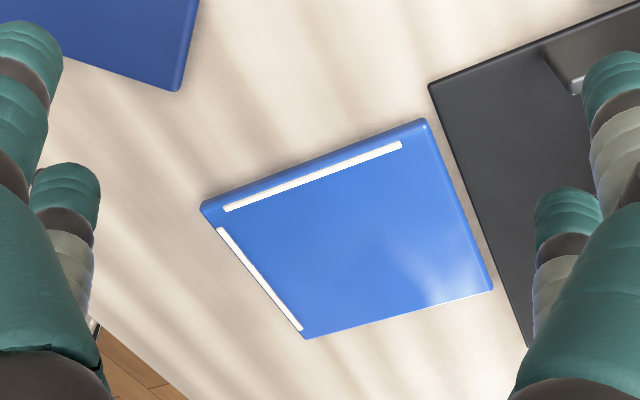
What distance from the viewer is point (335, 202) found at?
27.0 centimetres

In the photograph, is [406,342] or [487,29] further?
[406,342]

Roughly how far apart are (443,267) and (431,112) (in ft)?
0.325

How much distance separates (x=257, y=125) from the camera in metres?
0.252

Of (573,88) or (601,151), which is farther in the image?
(573,88)

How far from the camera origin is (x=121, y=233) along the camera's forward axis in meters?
0.302

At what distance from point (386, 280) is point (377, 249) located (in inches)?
1.06

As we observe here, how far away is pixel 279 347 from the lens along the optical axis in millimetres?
369

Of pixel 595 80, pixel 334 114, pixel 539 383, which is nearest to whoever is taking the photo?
pixel 539 383

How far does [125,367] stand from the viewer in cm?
176.3

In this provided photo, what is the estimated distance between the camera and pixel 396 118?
247 mm

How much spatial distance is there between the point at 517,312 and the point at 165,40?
26.3 centimetres

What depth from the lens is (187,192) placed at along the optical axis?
0.280m

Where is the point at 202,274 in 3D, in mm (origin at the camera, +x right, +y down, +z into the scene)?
(-74, 47, 322)

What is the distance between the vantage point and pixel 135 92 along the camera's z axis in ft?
0.796

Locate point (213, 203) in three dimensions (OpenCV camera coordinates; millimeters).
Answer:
(-57, 2, 275)

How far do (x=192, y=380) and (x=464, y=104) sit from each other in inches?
11.73

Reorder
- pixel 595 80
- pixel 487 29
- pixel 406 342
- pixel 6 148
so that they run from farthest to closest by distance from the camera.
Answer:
1. pixel 406 342
2. pixel 487 29
3. pixel 595 80
4. pixel 6 148

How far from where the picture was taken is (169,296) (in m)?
0.337

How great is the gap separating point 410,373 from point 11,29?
0.350 meters

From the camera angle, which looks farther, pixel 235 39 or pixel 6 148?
pixel 235 39

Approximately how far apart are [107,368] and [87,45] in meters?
1.796

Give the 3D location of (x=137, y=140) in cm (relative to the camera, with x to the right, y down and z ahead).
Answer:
(-9.3, -3.0, 26.0)
